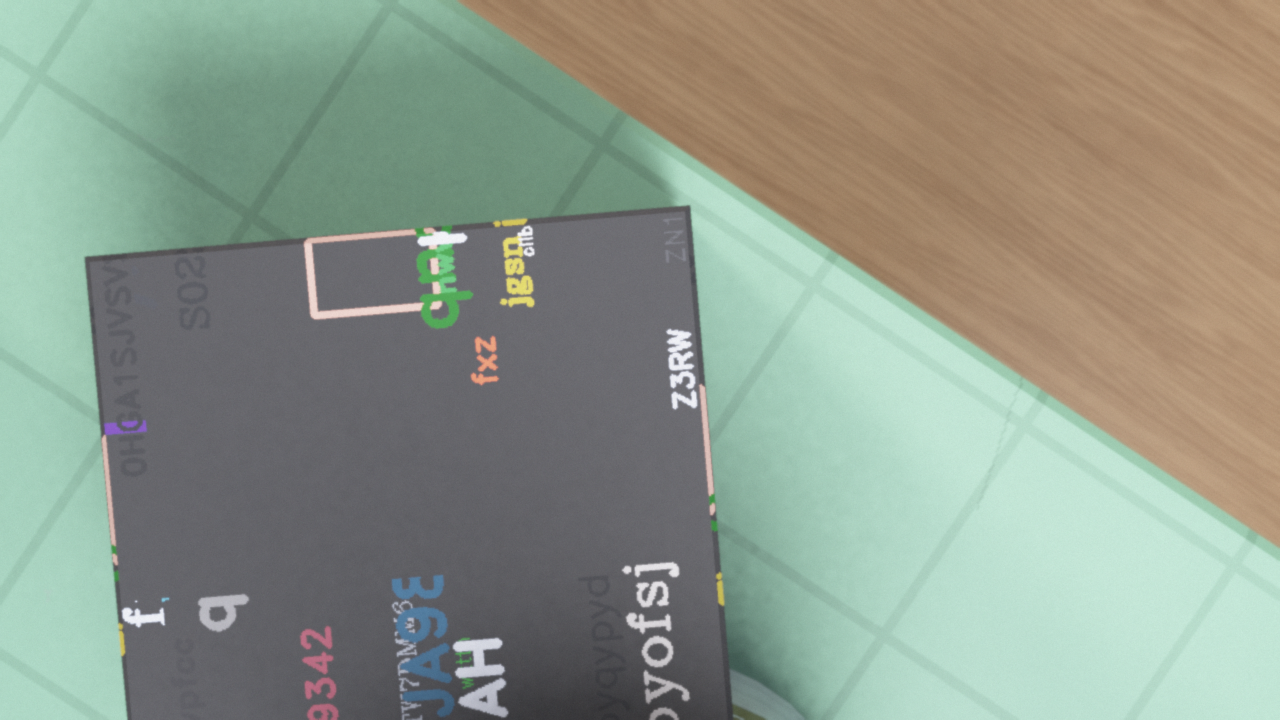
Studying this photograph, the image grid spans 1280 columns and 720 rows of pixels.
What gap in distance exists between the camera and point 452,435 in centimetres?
37.1

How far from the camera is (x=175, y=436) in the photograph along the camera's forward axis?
1.219 feet

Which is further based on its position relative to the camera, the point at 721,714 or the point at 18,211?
the point at 18,211

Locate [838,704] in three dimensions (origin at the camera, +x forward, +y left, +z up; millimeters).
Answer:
(491, -34, -60)

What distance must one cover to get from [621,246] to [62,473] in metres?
0.16

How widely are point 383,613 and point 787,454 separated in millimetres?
132

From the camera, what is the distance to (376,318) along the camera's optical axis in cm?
37.1

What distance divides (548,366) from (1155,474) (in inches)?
6.20

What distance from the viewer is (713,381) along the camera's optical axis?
48.9cm

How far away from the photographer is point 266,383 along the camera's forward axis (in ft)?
1.22

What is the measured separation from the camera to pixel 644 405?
0.37 m

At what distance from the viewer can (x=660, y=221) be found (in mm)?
370

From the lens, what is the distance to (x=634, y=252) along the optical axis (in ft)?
1.22

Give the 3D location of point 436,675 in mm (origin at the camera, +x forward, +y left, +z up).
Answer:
(373, 27, -42)

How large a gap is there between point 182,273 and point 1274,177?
3.637ft

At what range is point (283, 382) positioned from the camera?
1.217ft

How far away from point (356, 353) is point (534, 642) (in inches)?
1.76

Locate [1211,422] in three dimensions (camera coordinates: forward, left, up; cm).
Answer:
(141.5, -28.6, -3.1)

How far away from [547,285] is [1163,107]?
1080 millimetres

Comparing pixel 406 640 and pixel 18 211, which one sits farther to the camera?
pixel 18 211

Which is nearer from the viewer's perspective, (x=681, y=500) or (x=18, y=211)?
(x=681, y=500)
